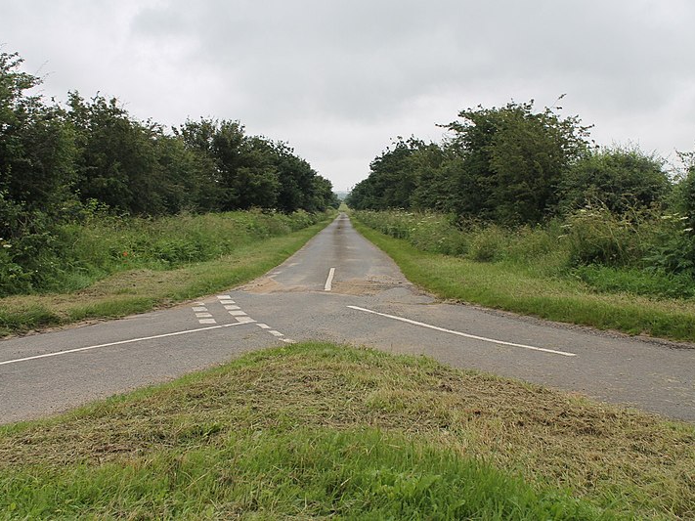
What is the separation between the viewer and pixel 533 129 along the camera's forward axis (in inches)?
792

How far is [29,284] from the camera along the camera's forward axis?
1215cm

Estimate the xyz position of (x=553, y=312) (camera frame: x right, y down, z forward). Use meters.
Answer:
(4.19, 1.05, 10.18)

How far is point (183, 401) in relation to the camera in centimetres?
458

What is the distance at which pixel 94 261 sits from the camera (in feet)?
51.0

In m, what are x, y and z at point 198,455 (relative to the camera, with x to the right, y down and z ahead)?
(-0.99, 1.30, 3.37)

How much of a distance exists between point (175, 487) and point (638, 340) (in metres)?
7.83

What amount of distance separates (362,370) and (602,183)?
1453 centimetres

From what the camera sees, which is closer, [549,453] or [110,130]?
[549,453]

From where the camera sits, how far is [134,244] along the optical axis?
18522 mm

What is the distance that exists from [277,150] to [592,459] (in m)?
54.0

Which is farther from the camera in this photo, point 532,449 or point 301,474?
point 532,449

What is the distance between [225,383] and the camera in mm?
5072

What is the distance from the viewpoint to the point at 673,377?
6.23 m

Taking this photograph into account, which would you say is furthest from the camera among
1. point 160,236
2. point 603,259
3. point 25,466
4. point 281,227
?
point 281,227

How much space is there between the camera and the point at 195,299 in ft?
42.8

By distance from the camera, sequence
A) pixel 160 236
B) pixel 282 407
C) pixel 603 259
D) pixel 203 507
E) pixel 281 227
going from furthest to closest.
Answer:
pixel 281 227, pixel 160 236, pixel 603 259, pixel 282 407, pixel 203 507

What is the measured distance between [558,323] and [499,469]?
23.5ft

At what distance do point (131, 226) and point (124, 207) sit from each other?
11.9 feet

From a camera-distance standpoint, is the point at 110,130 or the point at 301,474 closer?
the point at 301,474

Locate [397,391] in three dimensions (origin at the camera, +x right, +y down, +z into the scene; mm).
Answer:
(476, 1250, 4805)

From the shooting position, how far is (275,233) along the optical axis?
3963 cm

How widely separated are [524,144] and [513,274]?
749 centimetres
